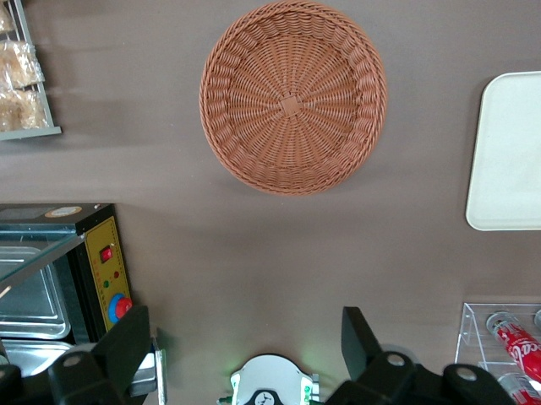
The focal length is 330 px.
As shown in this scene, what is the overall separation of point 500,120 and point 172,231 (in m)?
0.624

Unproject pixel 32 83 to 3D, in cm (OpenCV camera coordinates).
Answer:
(-41.7, -21.5, 56.6)

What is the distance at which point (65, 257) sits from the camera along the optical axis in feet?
1.799

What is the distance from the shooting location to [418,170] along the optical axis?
577 millimetres

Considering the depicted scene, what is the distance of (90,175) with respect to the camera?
0.645 m

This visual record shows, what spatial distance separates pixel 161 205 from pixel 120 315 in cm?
23.5

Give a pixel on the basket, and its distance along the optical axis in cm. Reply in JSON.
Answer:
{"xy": [292, 95], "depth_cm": 54.8}

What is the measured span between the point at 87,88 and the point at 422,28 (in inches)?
22.82

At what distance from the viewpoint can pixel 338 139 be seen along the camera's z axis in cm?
55.8

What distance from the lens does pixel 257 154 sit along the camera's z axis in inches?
22.93

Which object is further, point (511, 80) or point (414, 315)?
point (414, 315)

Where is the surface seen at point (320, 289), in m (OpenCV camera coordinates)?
(0.098, 0.170, 0.672)

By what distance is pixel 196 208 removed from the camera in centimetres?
64.4

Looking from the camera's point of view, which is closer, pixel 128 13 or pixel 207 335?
pixel 128 13

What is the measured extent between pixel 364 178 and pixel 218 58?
1.046ft

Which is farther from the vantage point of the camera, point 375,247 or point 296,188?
point 375,247

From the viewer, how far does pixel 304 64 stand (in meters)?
0.531

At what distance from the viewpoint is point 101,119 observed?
0.607 metres
